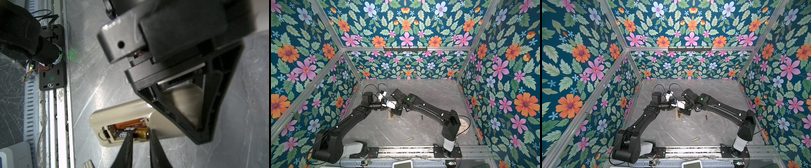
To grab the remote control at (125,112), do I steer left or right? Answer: Left
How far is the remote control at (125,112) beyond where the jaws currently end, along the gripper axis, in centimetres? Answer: Approximately 1.3 centimetres
